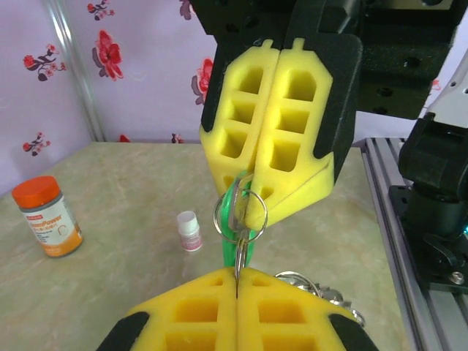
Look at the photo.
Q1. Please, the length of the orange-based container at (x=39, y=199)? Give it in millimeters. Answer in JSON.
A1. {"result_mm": 115}

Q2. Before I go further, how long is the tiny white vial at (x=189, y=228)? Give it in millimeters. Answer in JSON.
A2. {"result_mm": 57}

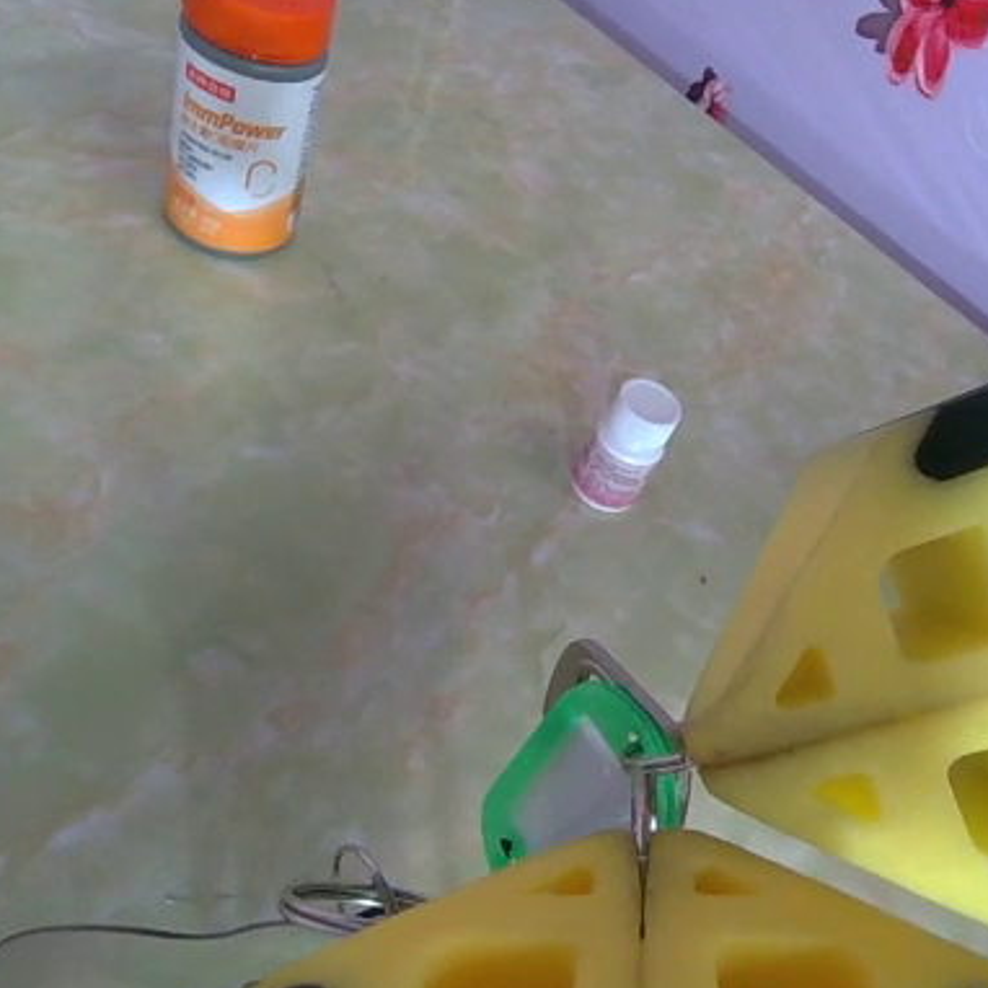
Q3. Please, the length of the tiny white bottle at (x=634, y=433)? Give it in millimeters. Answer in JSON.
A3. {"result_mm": 55}

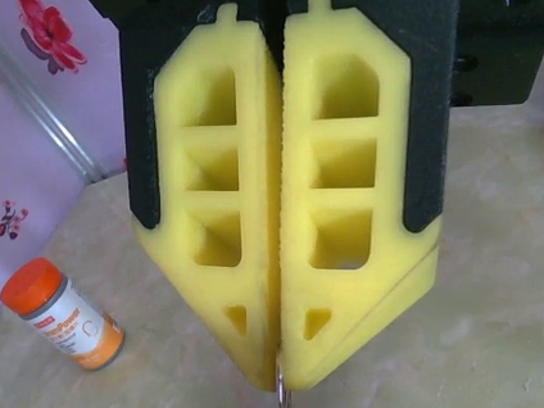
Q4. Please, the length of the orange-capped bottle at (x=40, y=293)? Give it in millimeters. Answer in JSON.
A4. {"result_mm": 117}

